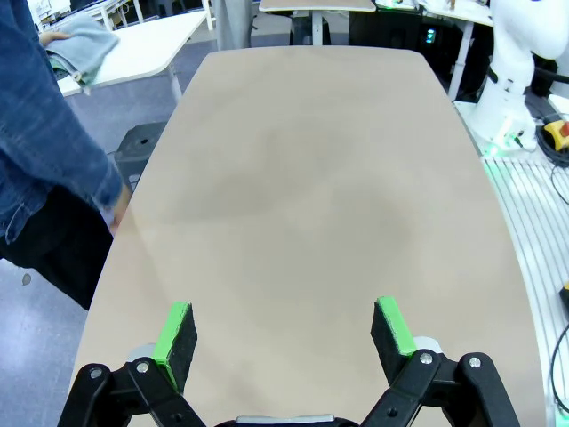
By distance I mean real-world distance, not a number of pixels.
The distance of pixel [412, 203] from pixel [344, 221] is about 11 cm.
The camera is separated from pixel [344, 221] by 44 cm.
The actual distance between pixel [340, 21] and pixel [136, 100] is close to 200 cm.
Pixel [340, 21] is at a depth of 262 cm.
The estimated depth of pixel [136, 100] from the camera is 243 cm.
The distance between the lens and pixel [412, 245] is 41 cm.
The distance from the camera to pixel [334, 372] is 32 cm.
The scene depth at pixel [531, 256] is 52 cm.
